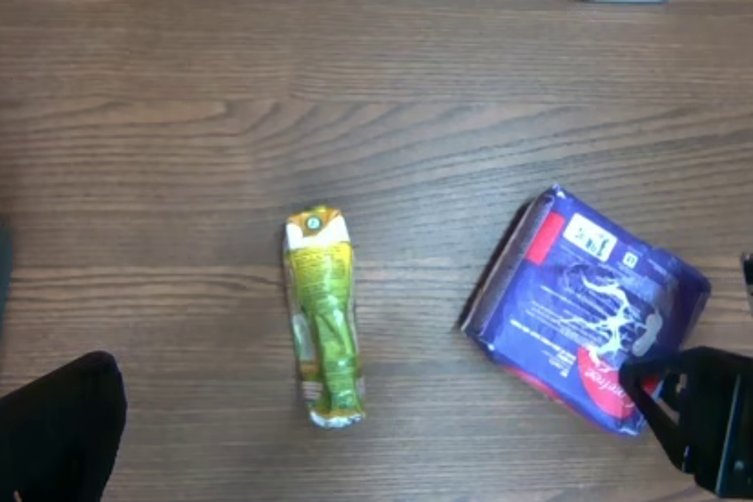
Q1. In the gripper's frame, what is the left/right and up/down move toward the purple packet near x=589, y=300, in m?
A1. 0.108 m right, then 0.170 m down.

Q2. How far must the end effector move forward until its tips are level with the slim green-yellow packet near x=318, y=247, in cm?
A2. 24.9 cm.

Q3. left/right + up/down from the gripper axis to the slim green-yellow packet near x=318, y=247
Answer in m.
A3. 0.068 m left, then 0.134 m down.

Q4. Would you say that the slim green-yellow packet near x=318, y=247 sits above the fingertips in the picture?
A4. Yes.

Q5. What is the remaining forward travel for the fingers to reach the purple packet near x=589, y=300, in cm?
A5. 24.1 cm.

